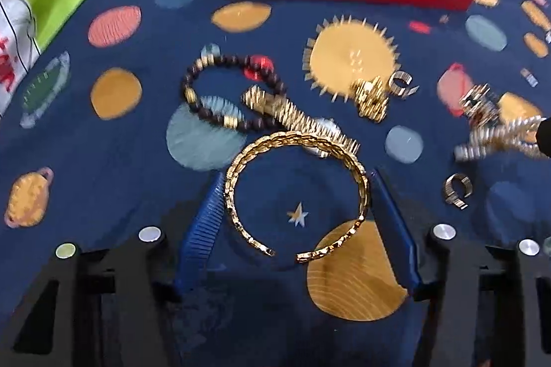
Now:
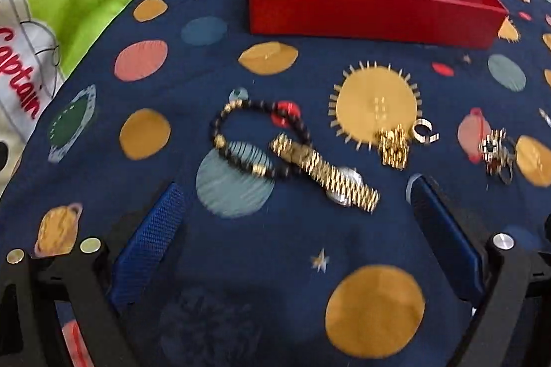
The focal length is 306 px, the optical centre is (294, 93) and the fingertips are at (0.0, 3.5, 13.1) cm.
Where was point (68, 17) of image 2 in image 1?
out of view
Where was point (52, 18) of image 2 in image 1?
out of view
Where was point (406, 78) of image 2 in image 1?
[382, 31]
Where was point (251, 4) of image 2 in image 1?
out of view
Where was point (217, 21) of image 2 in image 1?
out of view
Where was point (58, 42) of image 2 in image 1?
[34, 15]
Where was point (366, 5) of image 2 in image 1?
out of view
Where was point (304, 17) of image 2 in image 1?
out of view
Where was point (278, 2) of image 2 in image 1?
out of view
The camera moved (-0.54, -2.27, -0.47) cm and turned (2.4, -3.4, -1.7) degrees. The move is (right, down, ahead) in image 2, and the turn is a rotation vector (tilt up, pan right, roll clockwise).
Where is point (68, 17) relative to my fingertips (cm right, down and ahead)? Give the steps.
Match in image 1: out of view, so can't triangulate
Estimated depth ≈ 21.7 cm
Right of the camera ≈ -20.7 cm
Down from the camera ≈ -7.0 cm
Offset = (right, down, depth) - fingertips = (-20.7, -7.0, 21.7) - (0.0, 3.5, 13.1) = (-20.7, -10.5, 8.6) cm
Between the fingers? no
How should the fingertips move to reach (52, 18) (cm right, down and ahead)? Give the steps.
Match in image 1: out of view, so can't triangulate
Estimated depth ≈ 19.4 cm
Right of the camera ≈ -20.6 cm
Down from the camera ≈ -6.4 cm
Offset = (right, down, depth) - fingertips = (-20.6, -6.4, 19.4) - (0.0, 3.5, 13.1) = (-20.6, -9.9, 6.3) cm
Between the fingers? no
